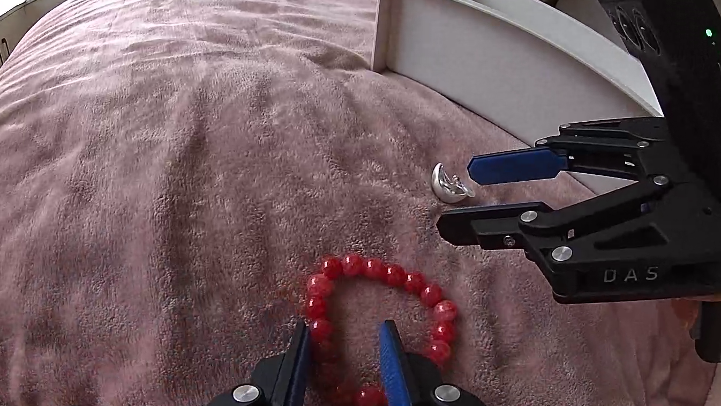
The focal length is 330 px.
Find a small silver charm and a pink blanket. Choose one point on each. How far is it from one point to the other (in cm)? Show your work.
Small silver charm: at (451, 191), depth ~ 18.4 cm
Pink blanket: at (129, 208), depth ~ 13.3 cm
Difference across the image ~ 16.6 cm
Depth difference = 18.4 - 13.3 = 5.1 cm
Straight-line distance = sqrt(difference across the image**2 + depth difference**2) = sqrt(16.6**2 + 5.1**2) = 17.4 cm
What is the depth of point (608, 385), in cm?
12.8
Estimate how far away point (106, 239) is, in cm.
12.3
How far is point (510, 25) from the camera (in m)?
0.173
